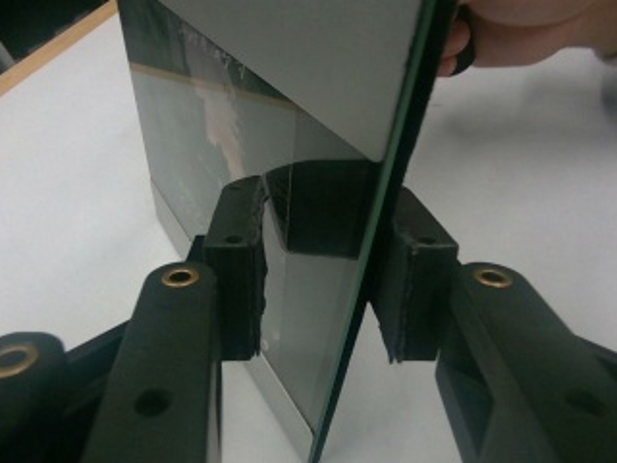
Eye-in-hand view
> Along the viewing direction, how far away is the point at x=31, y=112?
approx. 344 millimetres
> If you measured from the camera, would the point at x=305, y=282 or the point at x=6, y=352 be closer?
the point at x=6, y=352
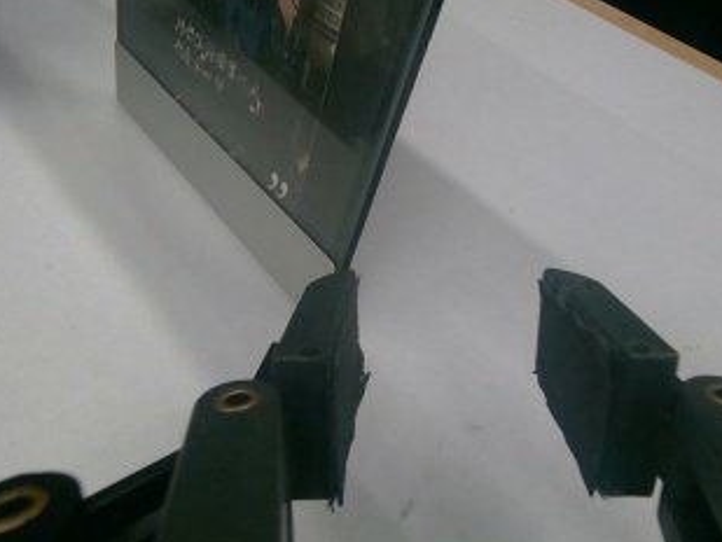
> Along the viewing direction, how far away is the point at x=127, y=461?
approx. 144 millimetres
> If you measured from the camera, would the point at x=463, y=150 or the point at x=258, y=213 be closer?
the point at x=258, y=213
